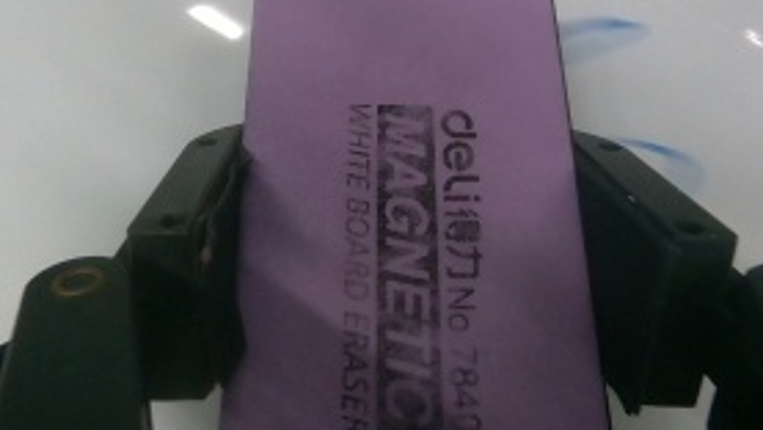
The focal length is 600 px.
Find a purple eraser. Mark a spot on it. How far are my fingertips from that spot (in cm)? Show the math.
Where the fingertips would meet: at (388, 177), depth ≈ 11.2 cm
Purple eraser: at (420, 370), depth ≈ 7.3 cm
Forward = object depth − fingertip depth = 7.3 − 11.2 = -3.9 cm
Right of the fingertips ≈ 0.1 cm
Down from the fingertips ≈ 2.1 cm
Distance = √(forward² + right² + down²) = √((-3.9)² + 0.1² + 2.1²) = 4.4 cm
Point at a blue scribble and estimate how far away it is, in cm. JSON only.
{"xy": [596, 37], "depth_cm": 12.9}
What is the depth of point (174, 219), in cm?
7.0
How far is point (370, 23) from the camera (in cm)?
8.6
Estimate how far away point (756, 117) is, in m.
0.12
